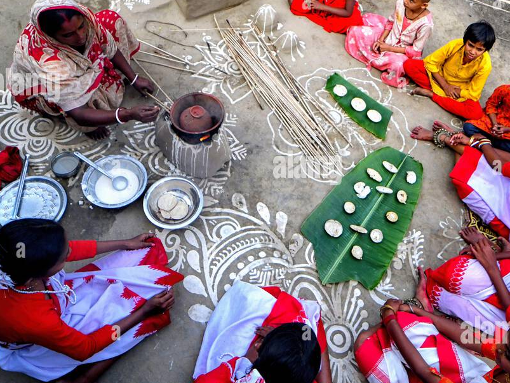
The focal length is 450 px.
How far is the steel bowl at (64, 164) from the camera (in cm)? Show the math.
Edge pixels: (50, 165), (81, 165)
Actual size ≈ 23.0 cm
Size in the image = 81 − 50 = 31 px
Distance from the camera = focal length × actual size ÷ size in the image = 450 × 23.0 ÷ 31 = 333.9 cm
